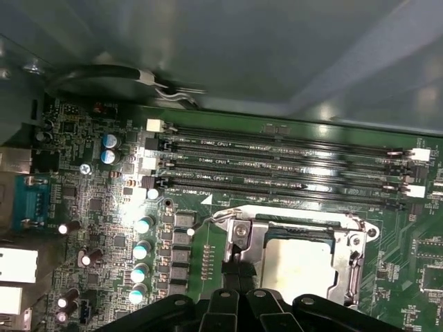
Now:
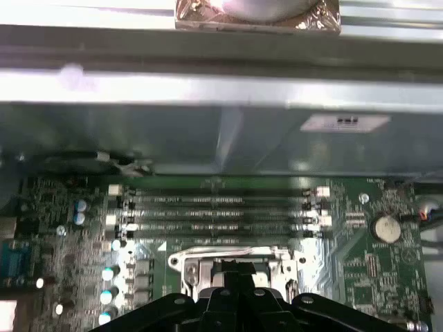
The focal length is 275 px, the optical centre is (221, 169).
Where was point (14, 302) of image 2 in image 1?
[35, 252]
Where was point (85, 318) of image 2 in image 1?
[114, 270]
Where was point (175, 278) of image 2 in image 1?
[220, 238]
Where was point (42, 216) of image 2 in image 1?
[62, 150]
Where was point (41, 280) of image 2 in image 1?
[64, 227]
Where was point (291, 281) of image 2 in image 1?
[356, 255]
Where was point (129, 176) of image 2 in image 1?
[170, 108]
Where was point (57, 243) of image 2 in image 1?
[80, 184]
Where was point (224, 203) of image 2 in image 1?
[288, 155]
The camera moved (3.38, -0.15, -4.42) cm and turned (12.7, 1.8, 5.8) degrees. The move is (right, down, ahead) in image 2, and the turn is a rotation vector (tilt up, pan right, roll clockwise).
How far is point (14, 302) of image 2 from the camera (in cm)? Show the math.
In image 1: (35, 252)
Lens distortion: small
With the camera's turn undone = (35, 252) rotated by (-12.7, -1.8, -5.8) degrees = (15, 350)
Disparity in y = 350 − 302 = 48 px
Pixels from centre = 350 − 169 = 181 px
Depth = (focal length × move down − pixels from centre × move ahead) ÷ disparity = (275 × (-0.15) − 181 × (-4.42)) ÷ 48 = (-41.25 − (-800.02)) ÷ 48 = 758.77 ÷ 48 = 15.8 cm
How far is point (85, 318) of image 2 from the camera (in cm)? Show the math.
In image 1: (114, 270)
Lens distortion: small
With the camera's turn undone = (114, 270) rotated by (-12.7, -1.8, -5.8) degrees = (106, 362)
Disparity in y = 362 − 318 = 44 px
Pixels from centre = 362 − 169 = 193 px
Depth = (focal length × move down − pixels from centre × move ahead) ÷ disparity = (275 × (-0.15) − 193 × (-4.42)) ÷ 44 = (-41.25 − (-853.06)) ÷ 44 = 811.81 ÷ 44 = 18.5 cm
